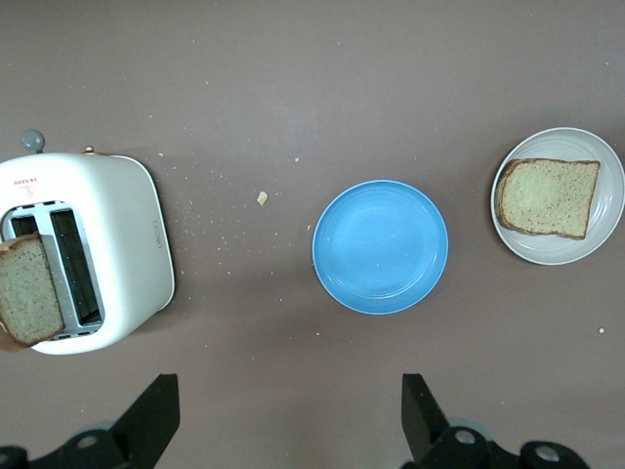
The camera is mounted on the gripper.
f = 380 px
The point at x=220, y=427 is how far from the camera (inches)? 24.2 inches
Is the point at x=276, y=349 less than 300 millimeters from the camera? no
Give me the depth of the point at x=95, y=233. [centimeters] 40.1 centimeters
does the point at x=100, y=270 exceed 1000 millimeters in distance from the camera no
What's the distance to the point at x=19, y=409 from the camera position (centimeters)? 60.2 centimeters
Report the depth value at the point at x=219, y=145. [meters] 0.546 meters
